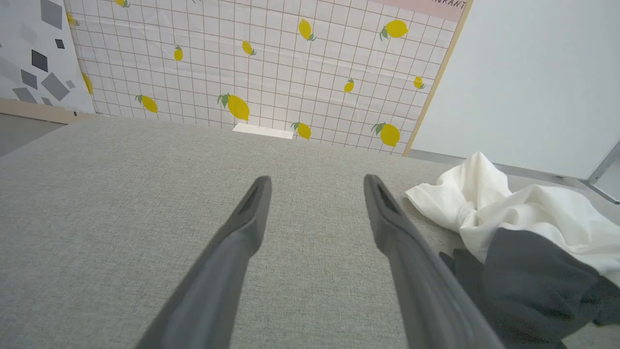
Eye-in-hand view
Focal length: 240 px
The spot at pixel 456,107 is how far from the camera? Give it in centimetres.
Estimated at 101.5 centimetres.

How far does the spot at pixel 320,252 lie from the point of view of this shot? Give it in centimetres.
I'd say 21.4 centimetres.

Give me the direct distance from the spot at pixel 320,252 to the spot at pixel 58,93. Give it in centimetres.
That's roughly 122.1 centimetres.

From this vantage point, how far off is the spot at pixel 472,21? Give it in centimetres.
Maybe 84.2 centimetres.

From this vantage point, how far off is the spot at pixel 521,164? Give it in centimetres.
Depth: 115.3 centimetres.

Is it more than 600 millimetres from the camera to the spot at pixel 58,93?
Yes.

